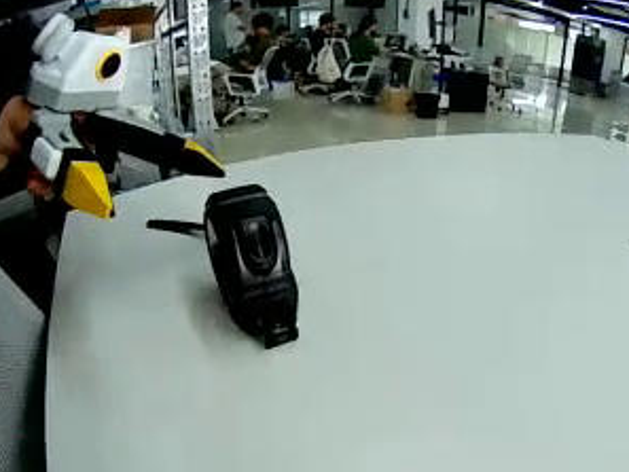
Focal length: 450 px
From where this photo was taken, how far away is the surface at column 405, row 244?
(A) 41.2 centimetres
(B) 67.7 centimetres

(A) 41.2 centimetres

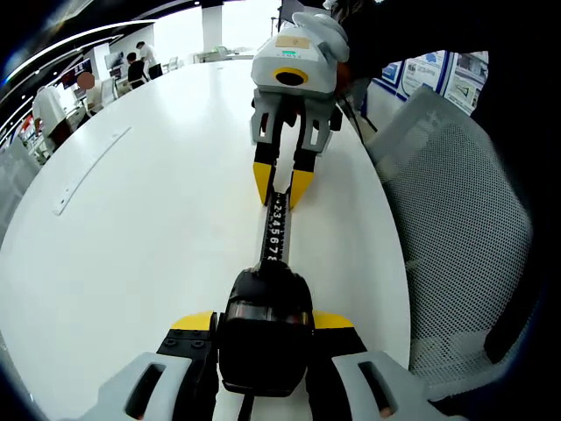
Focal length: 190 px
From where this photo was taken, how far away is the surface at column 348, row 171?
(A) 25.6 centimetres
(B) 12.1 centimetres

(A) 25.6 centimetres

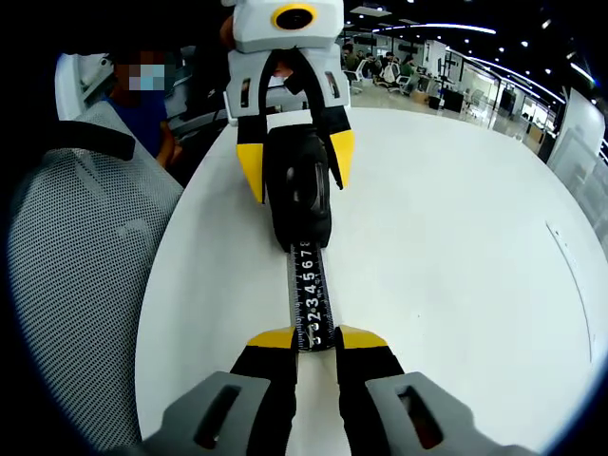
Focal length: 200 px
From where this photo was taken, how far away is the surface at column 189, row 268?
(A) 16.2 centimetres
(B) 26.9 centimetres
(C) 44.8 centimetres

(A) 16.2 centimetres

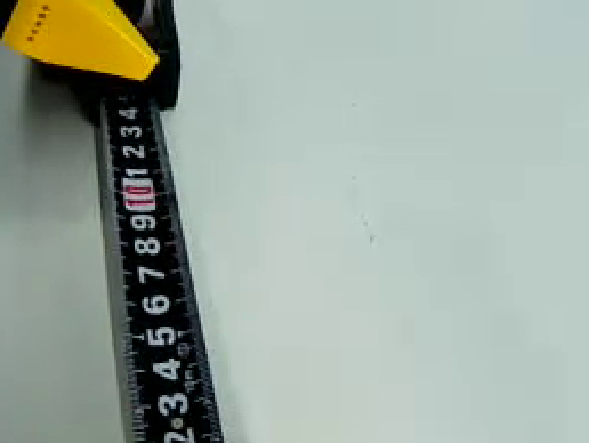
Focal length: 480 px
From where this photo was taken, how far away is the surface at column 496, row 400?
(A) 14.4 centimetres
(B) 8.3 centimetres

(A) 14.4 centimetres

